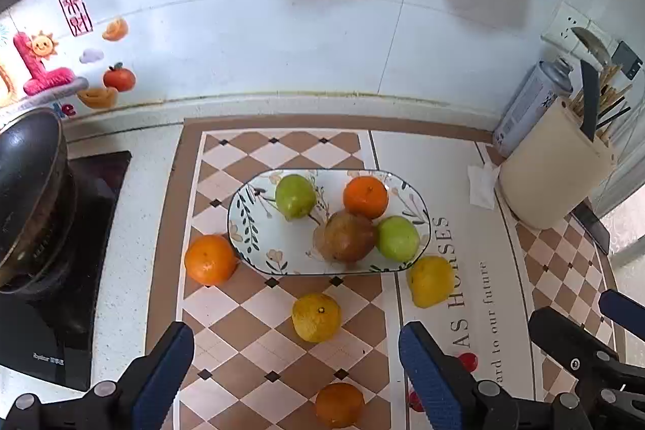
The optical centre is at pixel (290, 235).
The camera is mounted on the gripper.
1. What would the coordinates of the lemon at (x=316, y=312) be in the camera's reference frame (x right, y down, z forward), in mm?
22, 78, 325
